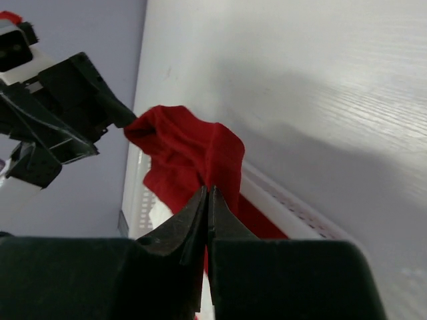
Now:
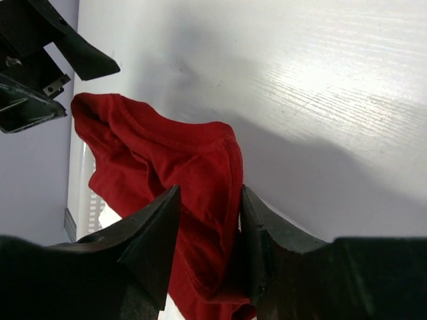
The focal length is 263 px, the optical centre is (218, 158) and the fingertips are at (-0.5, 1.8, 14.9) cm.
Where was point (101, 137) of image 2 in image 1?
[156, 143]
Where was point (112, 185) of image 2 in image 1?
[162, 181]
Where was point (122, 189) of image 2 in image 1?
[171, 185]
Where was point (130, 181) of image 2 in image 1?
[180, 178]
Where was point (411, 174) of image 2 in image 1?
out of view
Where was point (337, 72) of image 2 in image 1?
[381, 74]
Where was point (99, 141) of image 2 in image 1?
[154, 147]
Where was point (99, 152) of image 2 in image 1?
[153, 155]
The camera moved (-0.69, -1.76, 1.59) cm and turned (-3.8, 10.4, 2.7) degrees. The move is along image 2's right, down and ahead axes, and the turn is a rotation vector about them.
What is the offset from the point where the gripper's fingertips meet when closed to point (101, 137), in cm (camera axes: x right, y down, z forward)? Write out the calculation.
In image 1: (156, 143)
Lens distortion: small
Without the rotation = (156, 143) rotated by (3.8, -10.4, -2.7) degrees = (101, 128)
Parallax in y = 128 − 137 = -9 px, too small to triangulate
Estimated depth ≈ 25.4 cm
Right of the camera = (x − centre x) × depth / focal length = (101 − 218) × 25.4 / 263 = -11.3 cm
Down from the camera = (y − centre y) × depth / focal length = (137 − 158) × 25.4 / 263 = -2.0 cm
Offset = (right, down, depth) − fingertips = (-11.3, -2.0, 25.4) − (-0.5, 1.8, 14.9) = (-10.8, -3.8, 10.5) cm
Between the fingers? no
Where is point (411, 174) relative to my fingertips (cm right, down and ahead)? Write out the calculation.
In image 1: out of view, so can't triangulate
Estimated depth ≈ 17.5 cm
Right of the camera ≈ 13.0 cm
Down from the camera ≈ 1.1 cm
Offset = (right, down, depth) − fingertips = (13.0, 1.1, 17.5) − (-0.5, 1.8, 14.9) = (13.5, -0.7, 2.6) cm
Between the fingers? no
